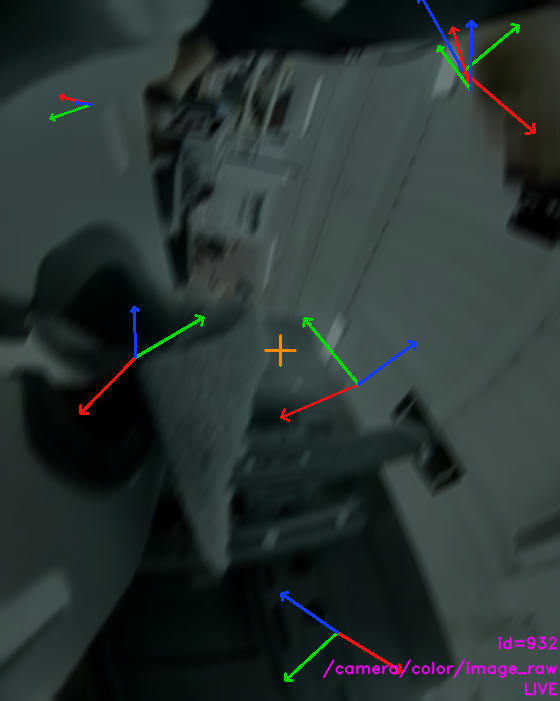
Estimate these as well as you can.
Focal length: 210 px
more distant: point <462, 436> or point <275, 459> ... Point <462, 436>.
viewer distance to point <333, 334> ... 6.9 feet.
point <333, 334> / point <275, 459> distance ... 6.3 feet.
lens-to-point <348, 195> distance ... 8.4 feet.
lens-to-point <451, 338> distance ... 4.3 feet.
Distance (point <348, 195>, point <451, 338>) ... 8.0 feet.
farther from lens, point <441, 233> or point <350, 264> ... Point <350, 264>.
